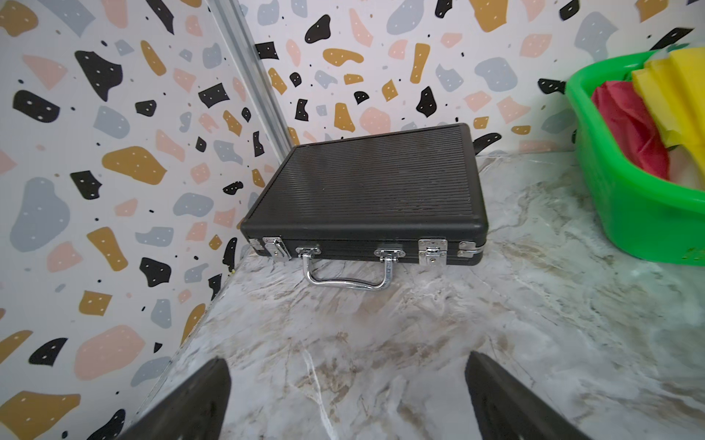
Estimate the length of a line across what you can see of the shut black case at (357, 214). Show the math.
Physical span ≈ 28.9 cm
Edges: (241, 231), (483, 196)
Span in the image = √((483 - 241)² + (231 - 196)²) = 245 px
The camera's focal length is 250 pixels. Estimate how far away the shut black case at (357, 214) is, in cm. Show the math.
Distance from the camera = focal length · physical span / span in the image = 250 · 28.9 / 245 = 29.5 cm
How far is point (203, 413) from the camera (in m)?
0.078
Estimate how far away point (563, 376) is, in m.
0.192
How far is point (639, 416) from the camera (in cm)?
16.8
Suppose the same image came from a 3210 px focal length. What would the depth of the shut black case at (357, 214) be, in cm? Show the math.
Distance from the camera = focal length · physical span / span in the image = 3210 · 28.9 / 245 = 378.6 cm
